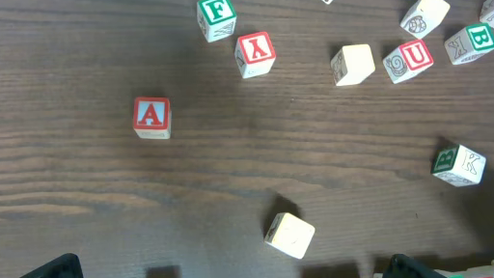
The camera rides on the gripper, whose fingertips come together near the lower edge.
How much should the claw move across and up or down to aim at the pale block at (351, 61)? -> right by 12.0cm / up by 2.5cm
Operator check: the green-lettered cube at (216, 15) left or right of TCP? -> left
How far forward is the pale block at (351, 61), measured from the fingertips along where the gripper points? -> roughly 25.0cm
